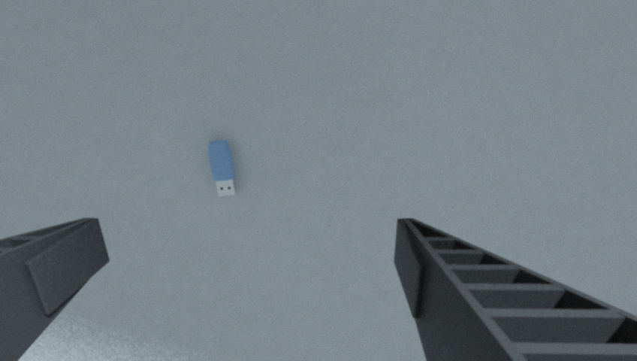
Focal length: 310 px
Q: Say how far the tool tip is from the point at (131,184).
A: ~16.6 cm.
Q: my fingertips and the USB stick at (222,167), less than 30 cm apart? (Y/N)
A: Y.
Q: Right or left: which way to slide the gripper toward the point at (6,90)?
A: Left.
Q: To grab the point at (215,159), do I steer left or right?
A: Left.
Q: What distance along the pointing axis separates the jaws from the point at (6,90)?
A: ~11.8 cm.
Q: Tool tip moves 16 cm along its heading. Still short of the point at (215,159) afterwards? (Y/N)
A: N.
